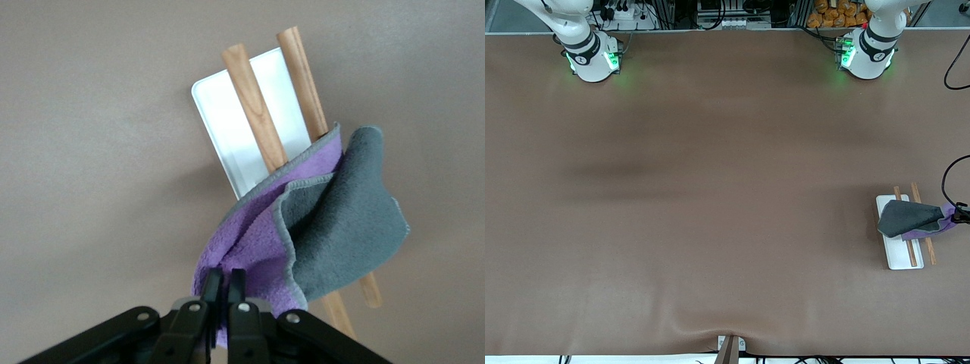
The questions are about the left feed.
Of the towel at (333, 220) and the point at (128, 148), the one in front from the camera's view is the towel at (333, 220).
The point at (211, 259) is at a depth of six inches.
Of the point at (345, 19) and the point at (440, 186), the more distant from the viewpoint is the point at (440, 186).
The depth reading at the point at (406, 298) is fifteen inches.
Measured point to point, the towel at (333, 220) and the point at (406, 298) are eleven inches apart.
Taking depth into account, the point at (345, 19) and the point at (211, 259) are eleven inches apart.
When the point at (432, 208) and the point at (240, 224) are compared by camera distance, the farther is the point at (432, 208).
